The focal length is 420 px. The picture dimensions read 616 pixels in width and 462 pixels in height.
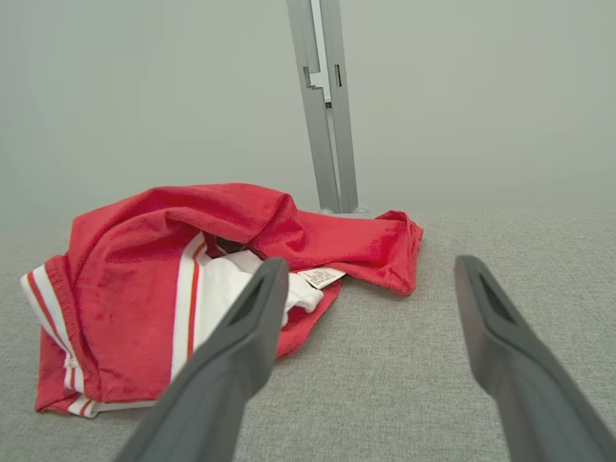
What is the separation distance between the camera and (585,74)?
60.3cm

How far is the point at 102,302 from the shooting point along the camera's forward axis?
10.22 inches

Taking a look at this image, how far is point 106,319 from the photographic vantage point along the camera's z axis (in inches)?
10.09

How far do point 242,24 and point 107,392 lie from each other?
62.8 centimetres

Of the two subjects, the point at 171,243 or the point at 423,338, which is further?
the point at 171,243

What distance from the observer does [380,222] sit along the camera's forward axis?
14.73 inches

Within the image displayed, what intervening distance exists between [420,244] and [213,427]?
1.058 feet

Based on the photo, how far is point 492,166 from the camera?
703mm

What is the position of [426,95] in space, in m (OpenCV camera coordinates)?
(0.197, -0.226, 0.678)

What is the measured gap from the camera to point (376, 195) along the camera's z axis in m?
0.79

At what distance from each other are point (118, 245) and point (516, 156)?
0.65 m

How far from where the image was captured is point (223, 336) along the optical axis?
0.08m

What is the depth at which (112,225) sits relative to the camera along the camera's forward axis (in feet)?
0.93

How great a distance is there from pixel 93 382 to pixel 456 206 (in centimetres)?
65.5

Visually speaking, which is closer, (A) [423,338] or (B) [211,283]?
(A) [423,338]

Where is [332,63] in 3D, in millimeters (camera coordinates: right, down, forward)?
(41, -278, 697)

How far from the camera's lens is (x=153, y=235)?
290 millimetres

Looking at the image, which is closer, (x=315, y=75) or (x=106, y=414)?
(x=106, y=414)

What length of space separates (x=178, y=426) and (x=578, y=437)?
0.198ft

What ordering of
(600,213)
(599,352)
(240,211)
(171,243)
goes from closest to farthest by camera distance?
1. (599,352)
2. (171,243)
3. (240,211)
4. (600,213)

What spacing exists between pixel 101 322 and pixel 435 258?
25.8 centimetres

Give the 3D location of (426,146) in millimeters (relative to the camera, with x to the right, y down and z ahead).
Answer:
(207, -148, 718)

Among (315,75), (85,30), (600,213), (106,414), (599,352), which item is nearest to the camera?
(599,352)
